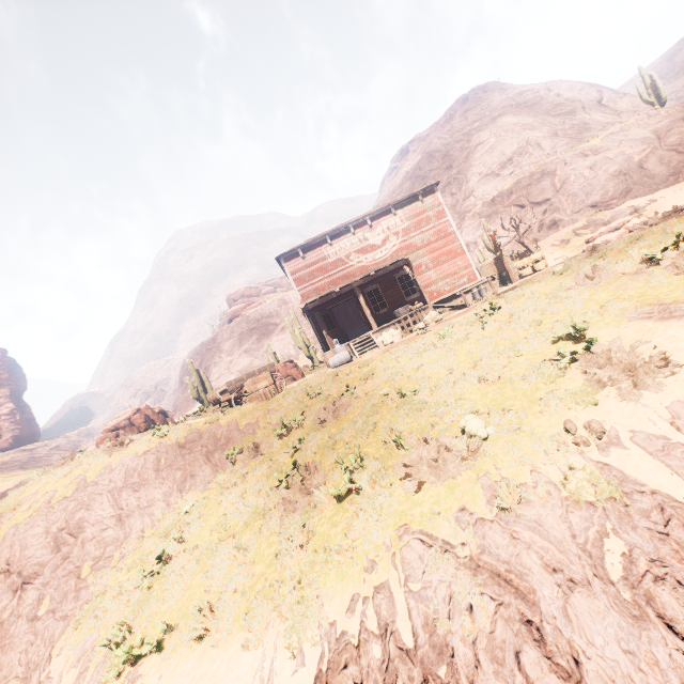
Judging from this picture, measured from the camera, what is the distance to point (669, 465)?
4293 millimetres

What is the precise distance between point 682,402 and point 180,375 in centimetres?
6935

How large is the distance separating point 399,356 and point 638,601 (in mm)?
9052

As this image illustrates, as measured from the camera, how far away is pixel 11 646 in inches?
305

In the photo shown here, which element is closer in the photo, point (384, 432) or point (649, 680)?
point (649, 680)

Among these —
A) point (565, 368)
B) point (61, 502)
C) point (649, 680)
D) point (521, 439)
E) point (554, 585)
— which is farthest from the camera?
point (61, 502)

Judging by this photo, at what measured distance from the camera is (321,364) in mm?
26281

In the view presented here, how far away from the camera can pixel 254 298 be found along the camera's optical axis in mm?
62500

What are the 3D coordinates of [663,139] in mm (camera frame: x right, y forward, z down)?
(24386, 25969, -15378)

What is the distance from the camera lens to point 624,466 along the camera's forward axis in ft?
14.8

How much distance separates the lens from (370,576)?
496 centimetres

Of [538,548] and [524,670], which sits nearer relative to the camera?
[524,670]

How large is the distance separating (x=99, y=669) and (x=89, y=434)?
75.6 m

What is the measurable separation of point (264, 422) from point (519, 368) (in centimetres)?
907

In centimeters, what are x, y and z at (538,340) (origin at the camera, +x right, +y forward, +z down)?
(475, 828, -4)

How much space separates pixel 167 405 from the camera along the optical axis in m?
67.0

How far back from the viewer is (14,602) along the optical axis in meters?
8.43

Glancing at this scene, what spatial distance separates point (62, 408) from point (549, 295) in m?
94.8

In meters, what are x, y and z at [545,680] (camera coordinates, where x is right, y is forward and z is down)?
(2.06, 3.45, 3.42)

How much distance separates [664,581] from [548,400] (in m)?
2.90

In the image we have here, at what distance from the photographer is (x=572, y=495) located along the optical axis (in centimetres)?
449

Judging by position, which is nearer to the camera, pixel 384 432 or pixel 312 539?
pixel 312 539

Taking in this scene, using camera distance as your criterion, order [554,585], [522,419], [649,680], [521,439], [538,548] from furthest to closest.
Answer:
[522,419]
[521,439]
[538,548]
[554,585]
[649,680]
